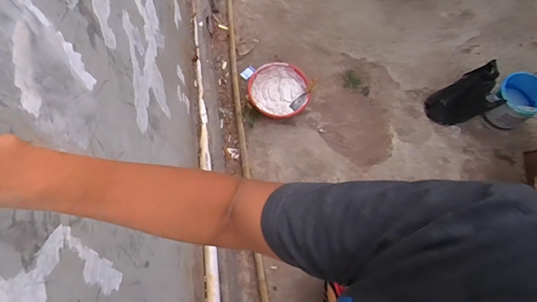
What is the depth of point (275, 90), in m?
1.542
